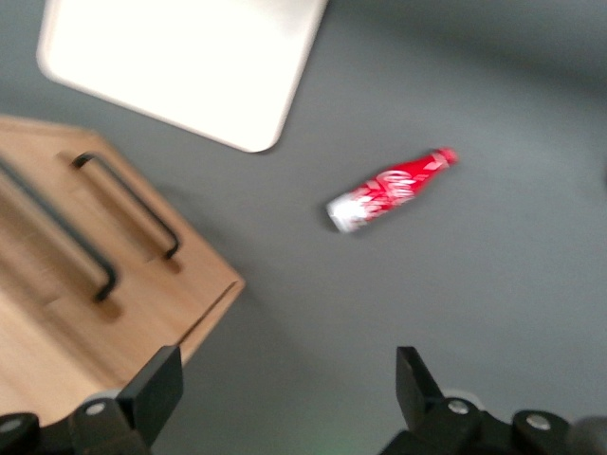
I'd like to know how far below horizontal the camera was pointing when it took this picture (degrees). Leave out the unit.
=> 78
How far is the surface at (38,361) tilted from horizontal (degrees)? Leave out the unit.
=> 5
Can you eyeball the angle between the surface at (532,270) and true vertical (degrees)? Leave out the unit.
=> 90
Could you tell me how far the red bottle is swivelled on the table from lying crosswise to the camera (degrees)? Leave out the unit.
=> 29
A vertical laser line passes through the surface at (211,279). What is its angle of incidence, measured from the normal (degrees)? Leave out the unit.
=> 90
